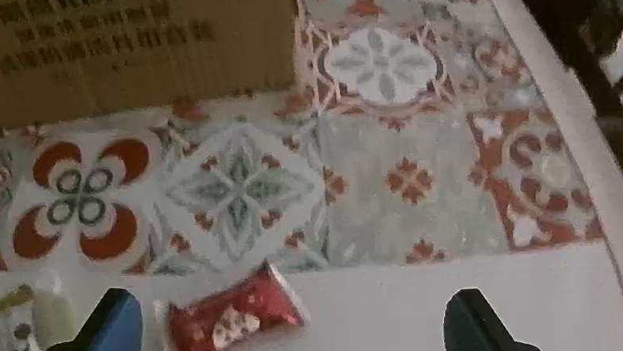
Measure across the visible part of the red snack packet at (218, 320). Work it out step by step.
True size ≈ 5.9 cm
Edge pixels: (164, 341), (293, 292)
Size in pixels = √((293 − 164)² + (341 − 292)²) = 138 px
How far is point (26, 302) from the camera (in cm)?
20.8
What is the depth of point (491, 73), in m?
0.308
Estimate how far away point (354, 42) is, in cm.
33.0
